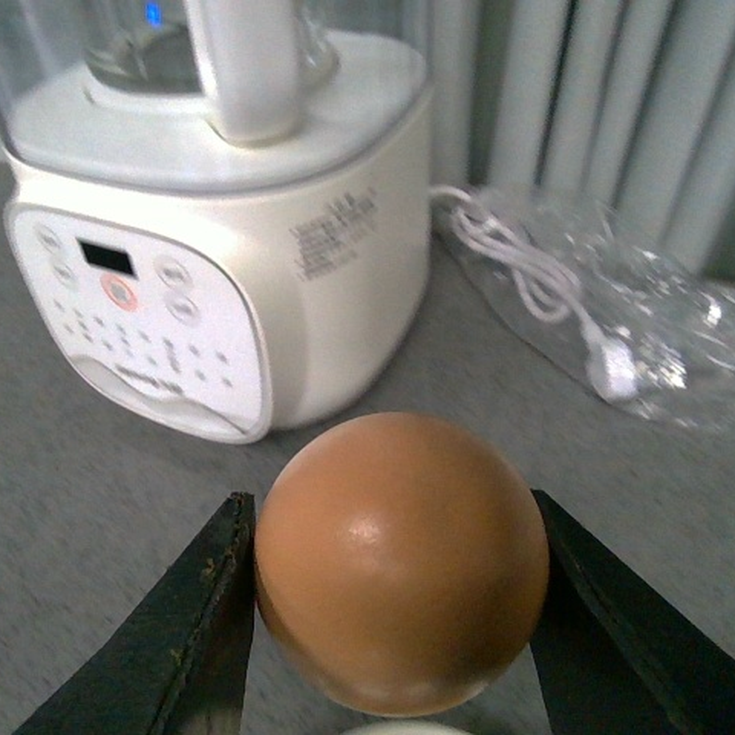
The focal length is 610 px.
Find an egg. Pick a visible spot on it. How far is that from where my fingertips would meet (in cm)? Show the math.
Where the fingertips would meet: pixel (372, 511), depth ≈ 10.0 cm
Egg: pixel (403, 544), depth ≈ 7.5 cm
Forward = object depth − fingertip depth = 7.5 − 10.0 = -2.5 cm
Right of the fingertips ≈ 0.2 cm
Down from the fingertips ≈ -0.2 cm
Distance = √(forward² + right² + down²) = √((-2.5)² + 0.2² + (-0.2)²) = 2.5 cm
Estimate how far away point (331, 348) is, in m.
0.30
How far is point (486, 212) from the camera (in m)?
0.45
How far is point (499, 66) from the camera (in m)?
0.43
